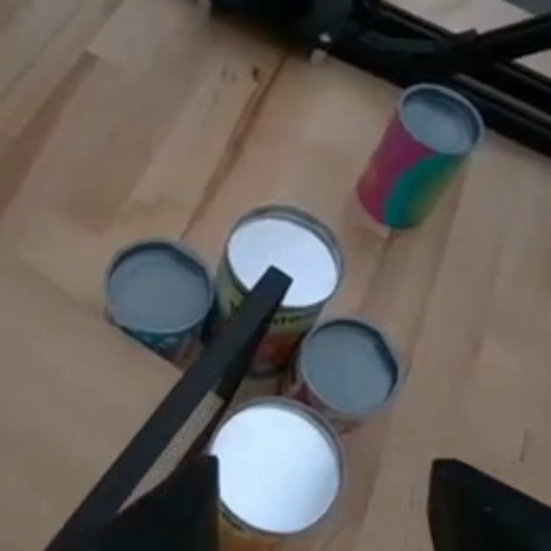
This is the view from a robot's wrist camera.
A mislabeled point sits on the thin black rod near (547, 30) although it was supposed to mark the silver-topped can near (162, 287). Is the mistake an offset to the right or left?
Right.

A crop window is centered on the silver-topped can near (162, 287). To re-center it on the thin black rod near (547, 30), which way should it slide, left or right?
Right.

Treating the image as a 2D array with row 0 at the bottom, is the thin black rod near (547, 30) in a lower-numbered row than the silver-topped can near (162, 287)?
No.

